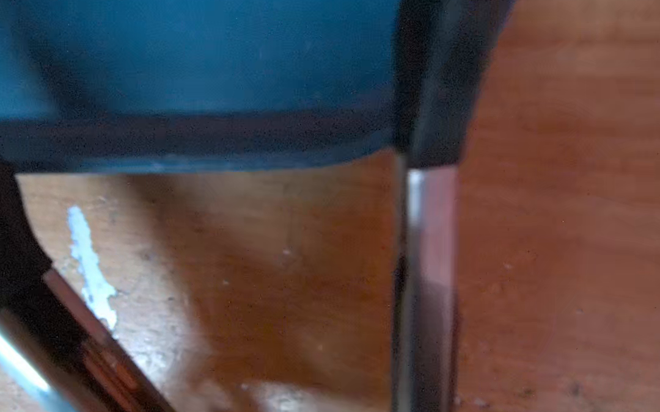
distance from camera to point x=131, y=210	9.1 cm.
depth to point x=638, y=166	8.9 cm.
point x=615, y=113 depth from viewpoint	8.8 cm.
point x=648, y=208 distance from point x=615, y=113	2.0 cm.
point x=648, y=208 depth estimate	9.1 cm.
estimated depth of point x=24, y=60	8.4 cm.
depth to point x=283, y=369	9.6 cm.
